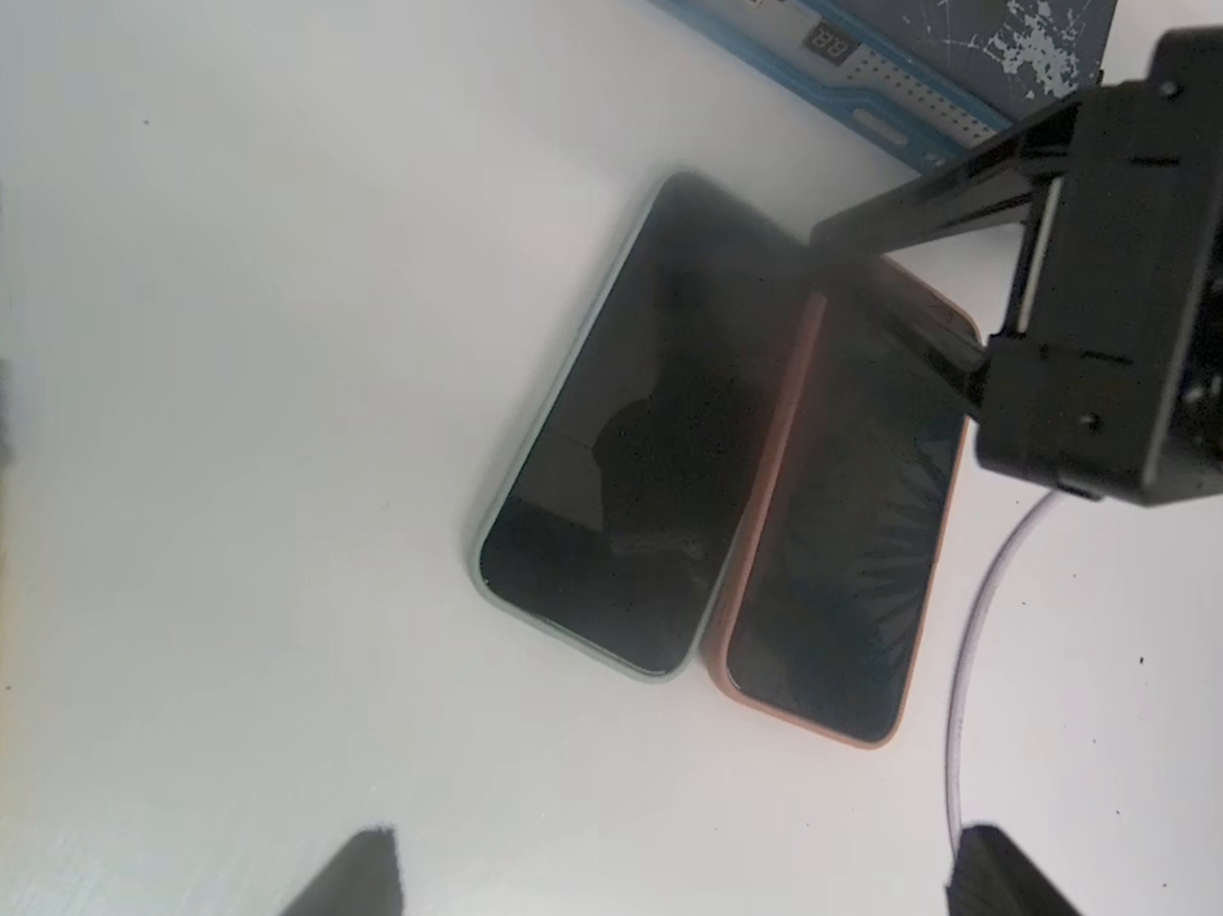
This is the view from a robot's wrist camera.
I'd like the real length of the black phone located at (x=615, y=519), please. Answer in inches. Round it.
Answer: 6 in
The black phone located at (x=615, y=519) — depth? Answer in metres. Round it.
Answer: 0.24 m
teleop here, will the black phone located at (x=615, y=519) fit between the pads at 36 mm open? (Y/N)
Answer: N
